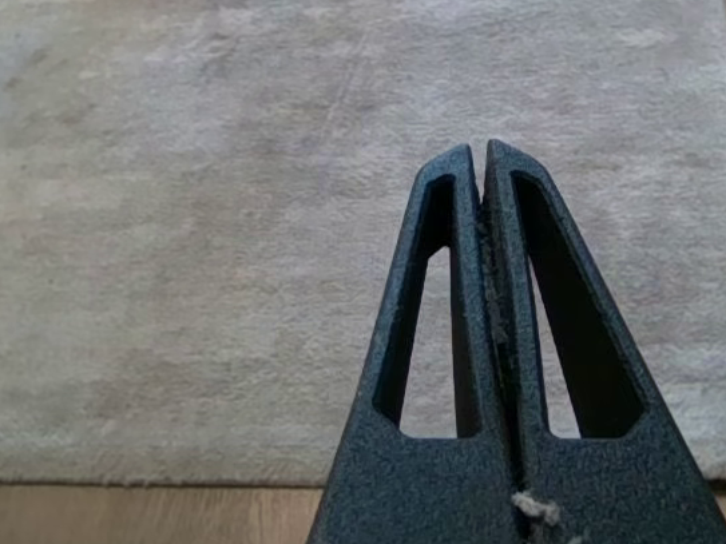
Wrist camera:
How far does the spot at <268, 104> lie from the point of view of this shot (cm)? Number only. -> 103.0
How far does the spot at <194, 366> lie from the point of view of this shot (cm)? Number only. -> 85.0
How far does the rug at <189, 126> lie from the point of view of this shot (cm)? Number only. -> 102.8
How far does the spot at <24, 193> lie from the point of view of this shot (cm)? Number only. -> 100.6
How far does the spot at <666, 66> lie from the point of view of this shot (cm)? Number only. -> 97.8
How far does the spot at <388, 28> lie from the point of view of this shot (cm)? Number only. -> 107.6
